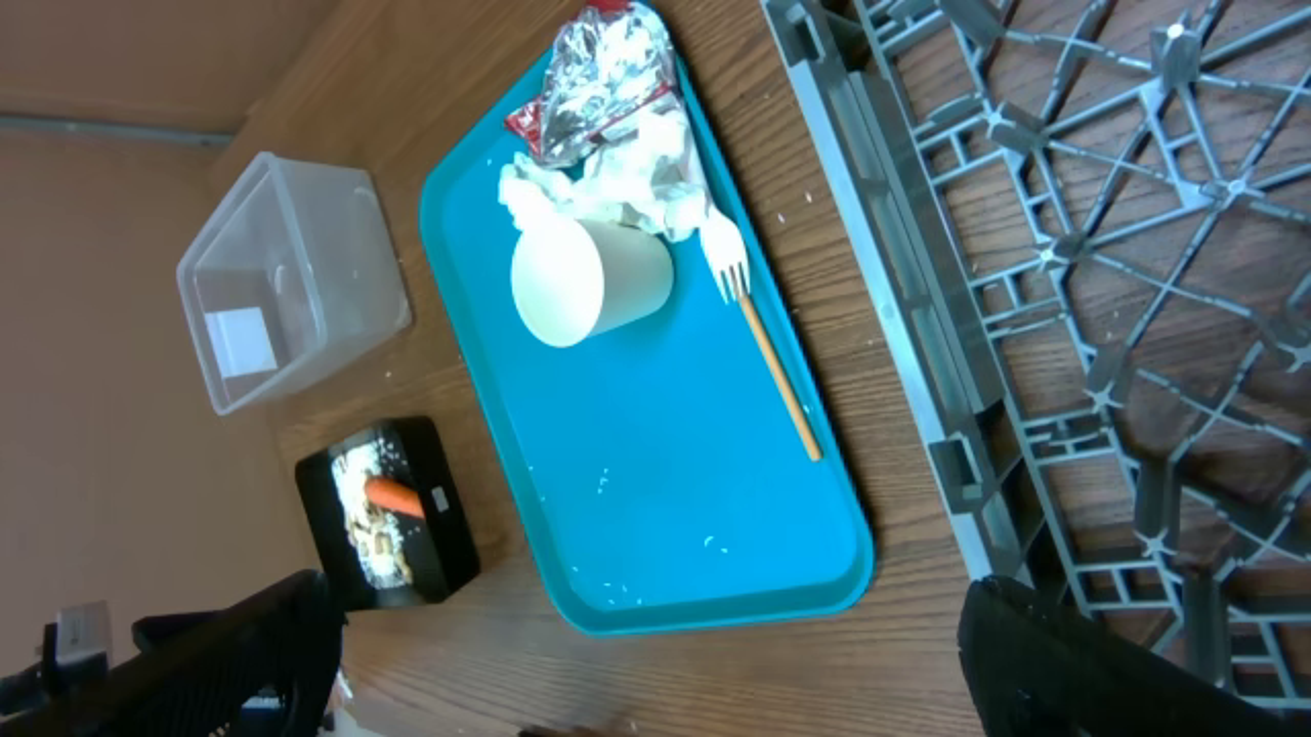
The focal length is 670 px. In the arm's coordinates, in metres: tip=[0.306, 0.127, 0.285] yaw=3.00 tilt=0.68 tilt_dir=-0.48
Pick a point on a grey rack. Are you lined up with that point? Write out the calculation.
Grey rack: at (953, 310)
Going straight down, the gripper lands at: (1013, 339)
Offset right in the image ≈ -0.019 m
Offset up in the image ≈ 0.015 m
Image right, in the arm's axes = (cos(yaw), sin(yaw)) = (cos(3.00), sin(3.00)) = (-0.990, 0.141)
Image up, in the arm's axes = (-sin(yaw), cos(yaw)) = (-0.141, -0.990)
Move = offset right × image right + offset up × image up = -0.019 × (-0.990, 0.141) + 0.015 × (-0.141, -0.990) = (0.017, -0.018) m
New position = tip + move = (0.306, 0.127) + (0.017, -0.018) = (0.323, 0.109) m
Distance to move = √(0.017² + (-0.018)²) = 0.025 m
Lined up (within 0.02 m)? 0.025 ≥ 0.02, so no
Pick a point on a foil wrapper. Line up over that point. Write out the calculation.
Foil wrapper: at (611, 60)
Going straight down, the gripper lands at: (1013, 339)
Offset right in the image ≈ -0.229 m
Offset up in the image ≈ 0.148 m
Image right, in the arm's axes = (cos(yaw), sin(yaw)) = (cos(3.00), sin(3.00)) = (-0.990, 0.141)
Image up, in the arm's axes = (-sin(yaw), cos(yaw)) = (-0.141, -0.990)
Move = offset right × image right + offset up × image up = -0.229 × (-0.990, 0.141) + 0.148 × (-0.141, -0.990) = (0.206, -0.179) m
New position = tip + move = (0.306, 0.127) + (0.206, -0.179) = (0.512, -0.052) m
Distance to move = √(0.206² + (-0.179)²) = 0.273 m
Lined up already (within 0.02 m)? 0.273 ≥ 0.02, so no
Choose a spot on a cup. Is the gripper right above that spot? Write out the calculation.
Cup: at (588, 267)
Going straight down, the gripper lands at: (1013, 339)
Offset right in the image ≈ -0.202 m
Offset up in the image ≈ 0.028 m
Image right, in the arm's axes = (cos(yaw), sin(yaw)) = (cos(3.00), sin(3.00)) = (-0.990, 0.141)
Image up, in the arm's axes = (-sin(yaw), cos(yaw)) = (-0.141, -0.990)
Move = offset right × image right + offset up × image up = -0.202 × (-0.990, 0.141) + 0.028 × (-0.141, -0.990) = (0.196, -0.056) m
New position = tip + move = (0.306, 0.127) + (0.196, -0.056) = (0.502, 0.071) m
Distance to move = √(0.196² + (-0.056)²) = 0.204 m
Lined up (within 0.02 m)? 0.204 ≥ 0.02, so no
